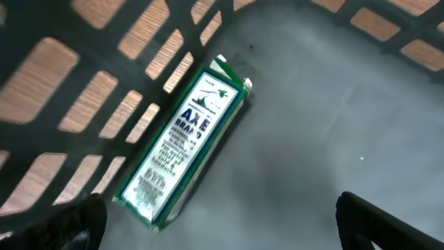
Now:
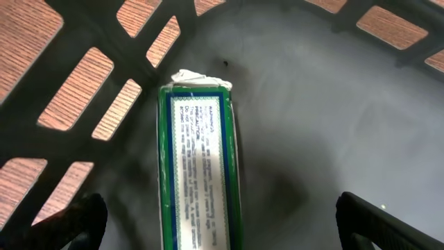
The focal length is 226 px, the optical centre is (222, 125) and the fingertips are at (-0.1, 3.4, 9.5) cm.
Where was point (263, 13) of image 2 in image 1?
[282, 11]
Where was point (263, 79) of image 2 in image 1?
[277, 61]
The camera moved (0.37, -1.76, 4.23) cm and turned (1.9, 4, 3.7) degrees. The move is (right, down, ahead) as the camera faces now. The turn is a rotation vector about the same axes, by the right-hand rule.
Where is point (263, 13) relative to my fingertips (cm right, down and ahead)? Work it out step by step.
Same point in image 1: (282, 11)
Lens distortion: small
With the camera's turn undone = (282, 11) rotated by (-1.9, -4, -3.7) degrees = (258, 19)
Parallax in y = 19 - 13 = 6 px, too small to triangulate
Depth by eye ≈ 11.0 cm
Right of the camera = (x - centre x) × depth / focal length = (263 - 222) × 11.0 / 226 = 2.0 cm
Down from the camera = (y - centre y) × depth / focal length = (13 - 125) × 11.0 / 226 = -5.5 cm
From the fingertips = (right, down, depth) - fingertips = (2.0, -5.5, 11.0) - (-0.1, 3.4, 9.5) = (2.1, -8.9, 1.5) cm
Would the fingertips close on that exact spot? no
